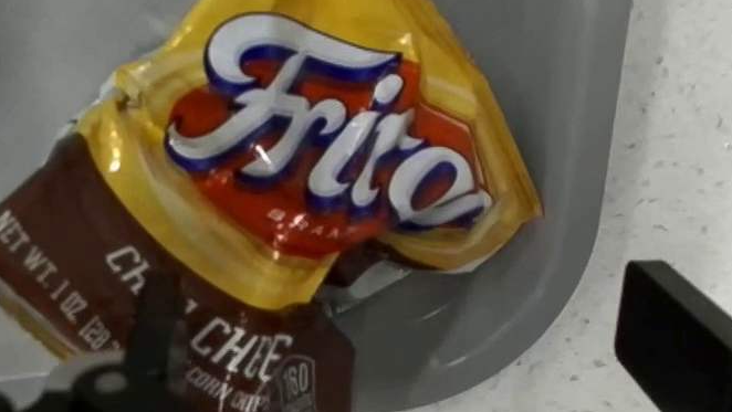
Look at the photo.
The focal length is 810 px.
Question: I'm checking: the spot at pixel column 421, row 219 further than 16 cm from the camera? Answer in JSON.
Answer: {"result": true}

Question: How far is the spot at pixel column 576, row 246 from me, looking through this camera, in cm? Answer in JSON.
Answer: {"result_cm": 23.8}

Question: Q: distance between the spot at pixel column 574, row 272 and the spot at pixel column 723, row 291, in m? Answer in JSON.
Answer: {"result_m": 0.073}

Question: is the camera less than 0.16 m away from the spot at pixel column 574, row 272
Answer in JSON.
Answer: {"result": false}

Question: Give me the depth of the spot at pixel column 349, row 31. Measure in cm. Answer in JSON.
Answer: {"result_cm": 18.8}

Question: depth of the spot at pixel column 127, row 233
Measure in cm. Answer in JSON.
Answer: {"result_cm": 17.5}

